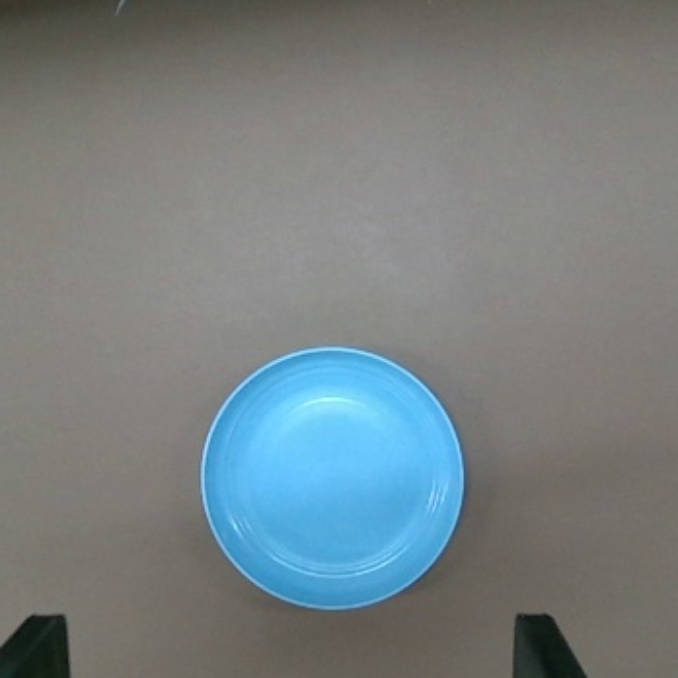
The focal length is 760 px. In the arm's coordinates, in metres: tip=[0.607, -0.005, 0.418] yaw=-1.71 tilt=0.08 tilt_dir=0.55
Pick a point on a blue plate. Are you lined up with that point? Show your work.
Blue plate: at (332, 478)
Going straight down, the gripper lands at: (356, 411)
Gap right in the picture ≈ -0.019 m
Gap up in the picture ≈ -0.051 m
Picture right, in the arm's axes = (cos(yaw), sin(yaw)) = (cos(-1.71), sin(-1.71)) = (-0.139, -0.990)
Picture up, in the arm's axes = (-sin(yaw), cos(yaw)) = (0.990, -0.139)
Move = gap right · picture right + gap up · picture up = -0.019 · (-0.139, -0.990) + (-0.051) · (0.990, -0.139) = (-0.048, 0.026) m
New position = tip + move = (0.607, -0.005) + (-0.048, 0.026) = (0.559, 0.021) m
Length of the move = √((-0.048)² + 0.026²) = 0.055 m
Lined up (within 0.02 m)? 0.055 ≥ 0.02, so no
